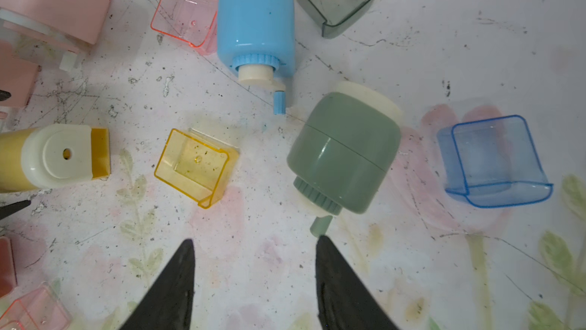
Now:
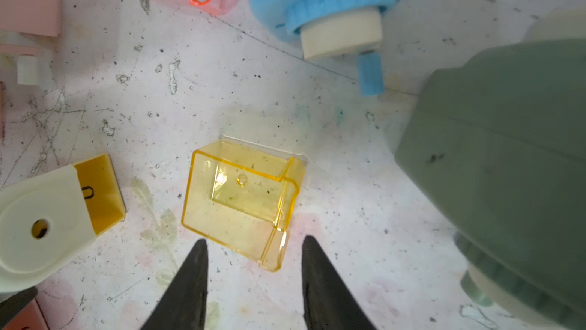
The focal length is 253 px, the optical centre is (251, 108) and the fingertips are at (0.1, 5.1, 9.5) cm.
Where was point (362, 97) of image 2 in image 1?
[277, 118]
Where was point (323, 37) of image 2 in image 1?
[246, 74]
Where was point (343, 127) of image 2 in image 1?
[264, 134]
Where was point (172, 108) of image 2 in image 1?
[161, 105]
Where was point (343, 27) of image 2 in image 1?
[255, 71]
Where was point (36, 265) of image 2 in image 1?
[62, 174]
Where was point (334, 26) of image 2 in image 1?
[251, 69]
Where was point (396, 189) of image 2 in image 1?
[290, 176]
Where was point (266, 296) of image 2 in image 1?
[199, 245]
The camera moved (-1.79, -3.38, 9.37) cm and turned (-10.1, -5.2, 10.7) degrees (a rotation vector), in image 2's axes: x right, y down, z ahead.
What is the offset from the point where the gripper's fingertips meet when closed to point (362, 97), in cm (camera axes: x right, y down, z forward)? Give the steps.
Same point in image 1: (277, 118)
Lens distortion: small
With the camera's turn undone = (277, 118) rotated by (10.1, 5.2, -10.7) degrees = (298, 66)
Shift in x = 298 − 362 = -64 px
Pixels from centre = 298 − 251 = 47 px
Depth = (focal length × move right − pixels from centre × move ahead) / shift = (253 × (-1.79) − 47 × 9.37) / (-64) = (-452.87 − 440.39) / (-64) = -893.26 / (-64) = 14.0 cm
Right of the camera = (x − centre x) × depth / focal length = (362 − 251) × 14.0 / 253 = 6.1 cm
Down from the camera = (y − centre y) × depth / focal length = (97 − 108) × 14.0 / 253 = -0.6 cm
From the fingertips = (right, down, depth) − fingertips = (6.1, -0.6, 14.0) − (0.1, 5.1, 9.5) = (6.0, -5.7, 4.5) cm
Between the fingers? no
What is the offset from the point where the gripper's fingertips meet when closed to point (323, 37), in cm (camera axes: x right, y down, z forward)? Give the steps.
Same point in image 1: (246, 74)
Lens distortion: small
With the camera's turn undone = (246, 74) rotated by (10.1, 5.2, -10.7) degrees = (258, 27)
Shift in x = 258 − 323 = -65 px
Pixels from centre = 258 − 251 = 7 px
Depth = (focal length × move right − pixels from centre × move ahead) / shift = (253 × (-1.79) − 7 × 9.37) / (-65) = (-452.87 − 65.59) / (-65) = -518.46 / (-65) = 8.0 cm
Right of the camera = (x − centre x) × depth / focal length = (323 − 251) × 8.0 / 253 = 2.3 cm
Down from the camera = (y − centre y) × depth / focal length = (37 − 108) × 8.0 / 253 = -2.2 cm
From the fingertips = (right, down, depth) − fingertips = (2.3, -2.2, 8.0) − (0.1, 5.1, 9.5) = (2.2, -7.3, -1.5) cm
Between the fingers? no
